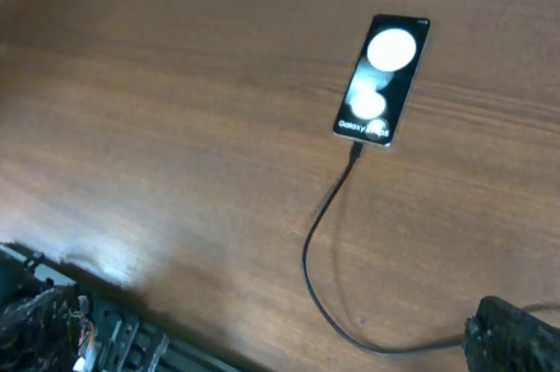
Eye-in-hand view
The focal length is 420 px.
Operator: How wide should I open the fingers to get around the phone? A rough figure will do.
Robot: approx. 7 centimeters
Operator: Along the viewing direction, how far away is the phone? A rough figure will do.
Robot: approx. 48 centimeters
